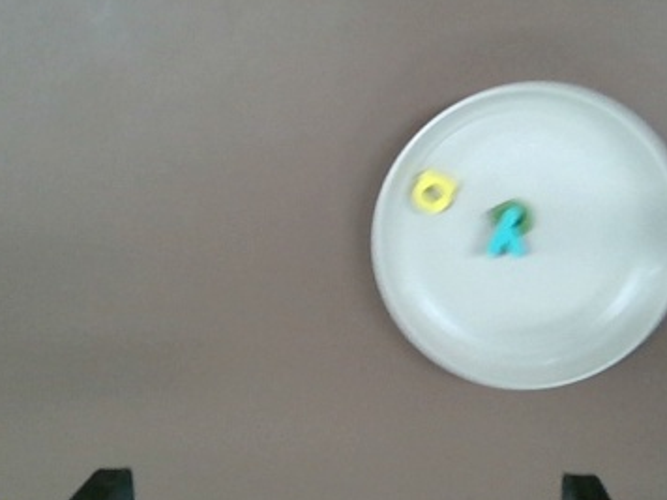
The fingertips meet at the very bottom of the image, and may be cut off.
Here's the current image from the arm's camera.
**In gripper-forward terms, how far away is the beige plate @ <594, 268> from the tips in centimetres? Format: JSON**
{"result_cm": 31.8}

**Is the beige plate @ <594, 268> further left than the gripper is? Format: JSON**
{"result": false}

